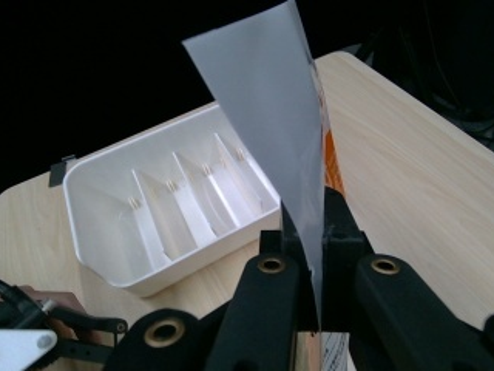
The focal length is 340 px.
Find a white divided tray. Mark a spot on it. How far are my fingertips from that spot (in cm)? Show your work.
Where the fingertips would meet: at (300, 204), depth ~ 11.2 cm
White divided tray: at (173, 197), depth ~ 43.0 cm
Forward = object depth - fingertip depth = 43.0 - 11.2 = 31.8 cm
Right of the fingertips ~ -13.8 cm
Down from the fingertips ~ 0.9 cm
Total distance = sqrt(forward**2 + right**2 + down**2) = sqrt(31.8**2 + (-13.8)**2 + 0.9**2) = 34.7 cm
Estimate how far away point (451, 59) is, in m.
1.29
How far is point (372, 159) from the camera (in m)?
0.44
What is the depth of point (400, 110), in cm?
49.8
